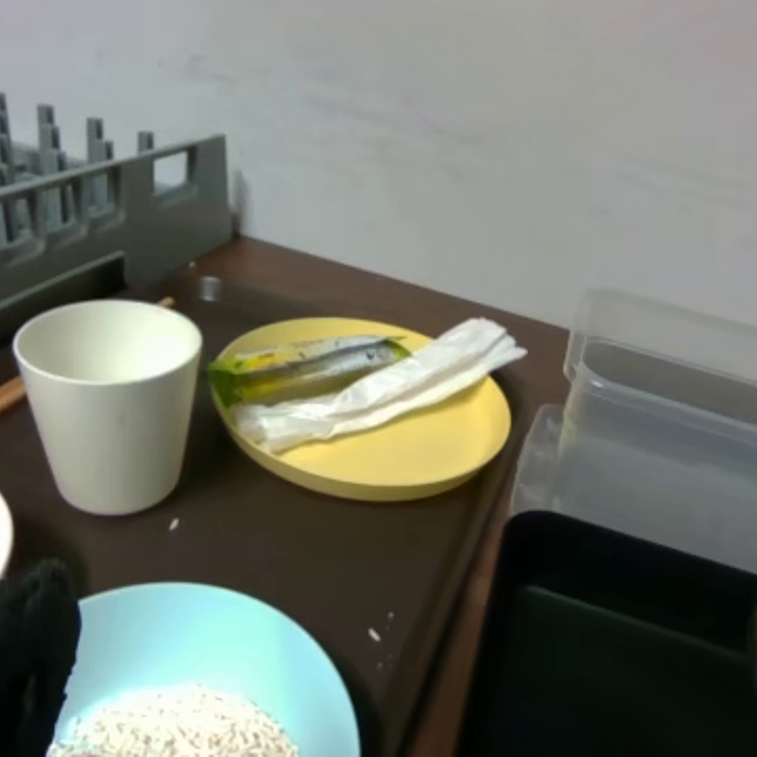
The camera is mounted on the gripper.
Measured horizontally, which side edge of the photo is a longer distance from the white cup: right or left?
Right.
Which side of the photo is the white cup not on, right or left?
Right.
